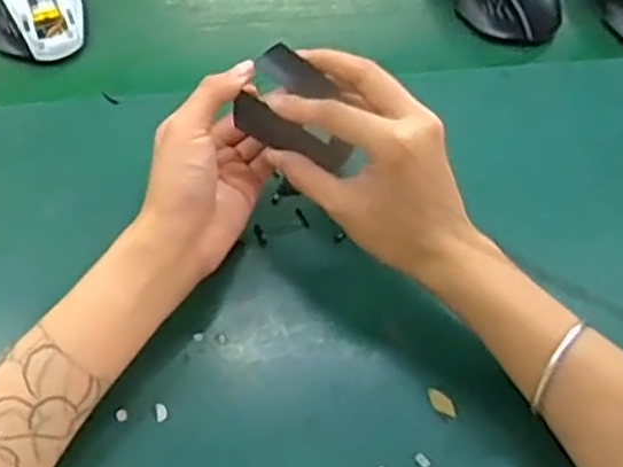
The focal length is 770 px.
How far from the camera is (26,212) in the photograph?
479 millimetres

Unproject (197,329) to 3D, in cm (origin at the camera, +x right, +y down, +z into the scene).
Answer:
(-6.8, 5.7, 45.3)

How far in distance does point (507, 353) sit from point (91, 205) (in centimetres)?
26.9

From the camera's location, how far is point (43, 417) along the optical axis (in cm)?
36.8

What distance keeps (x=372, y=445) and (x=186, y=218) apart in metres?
0.164

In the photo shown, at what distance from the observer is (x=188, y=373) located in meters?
0.440

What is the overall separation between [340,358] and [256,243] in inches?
3.49

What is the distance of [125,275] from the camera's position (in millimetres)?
394

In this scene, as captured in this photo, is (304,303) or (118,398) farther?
(304,303)

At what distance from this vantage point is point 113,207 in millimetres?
495

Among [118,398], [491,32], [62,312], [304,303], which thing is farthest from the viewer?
[491,32]

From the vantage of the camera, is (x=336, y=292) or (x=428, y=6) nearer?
(x=336, y=292)

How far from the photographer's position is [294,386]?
448 mm

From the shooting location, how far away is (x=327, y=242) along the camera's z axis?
19.53 inches

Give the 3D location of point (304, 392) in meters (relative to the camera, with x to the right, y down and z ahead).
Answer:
(-0.005, 0.092, 0.446)

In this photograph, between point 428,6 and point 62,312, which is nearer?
point 62,312

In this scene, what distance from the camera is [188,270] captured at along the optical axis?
0.410 metres

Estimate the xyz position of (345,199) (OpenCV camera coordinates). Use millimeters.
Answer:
(17, -18, 420)

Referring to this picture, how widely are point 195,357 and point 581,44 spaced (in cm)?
38.4

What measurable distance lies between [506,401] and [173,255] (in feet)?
0.669

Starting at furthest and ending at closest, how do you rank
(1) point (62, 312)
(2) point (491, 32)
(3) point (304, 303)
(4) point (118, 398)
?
(2) point (491, 32) → (3) point (304, 303) → (4) point (118, 398) → (1) point (62, 312)

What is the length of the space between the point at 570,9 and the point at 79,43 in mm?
389

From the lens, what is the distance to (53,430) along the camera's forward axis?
14.65 inches
